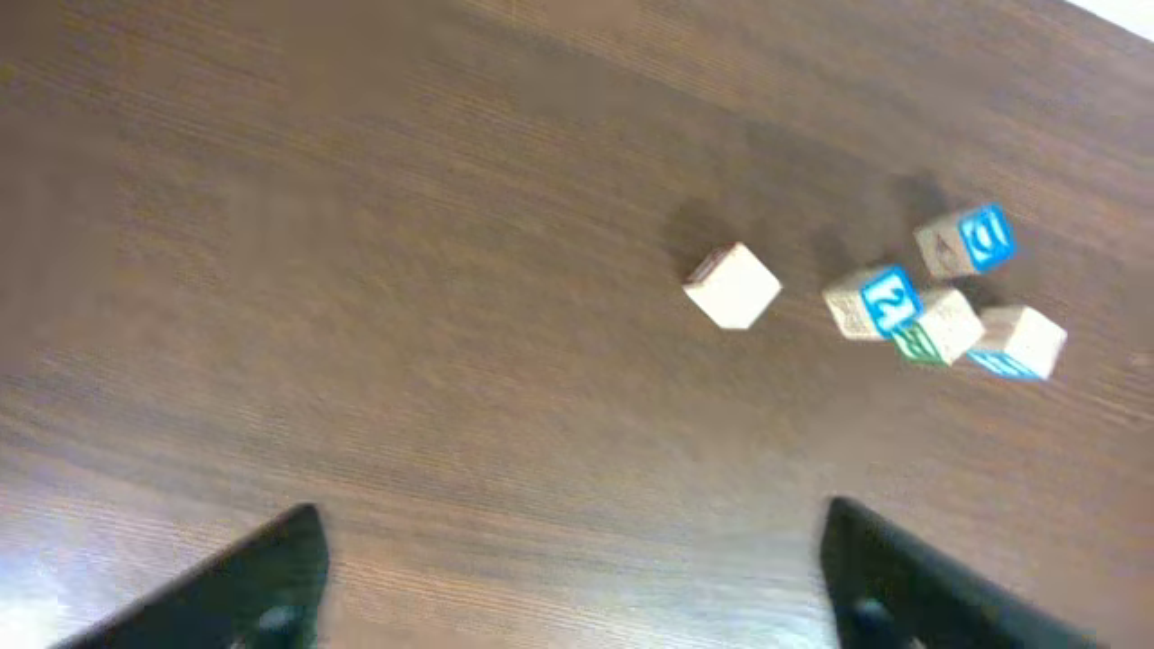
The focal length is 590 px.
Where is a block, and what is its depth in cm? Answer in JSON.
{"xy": [967, 242], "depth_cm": 31.8}
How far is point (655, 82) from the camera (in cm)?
31.7
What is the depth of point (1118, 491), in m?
0.376
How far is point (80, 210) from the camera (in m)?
0.262
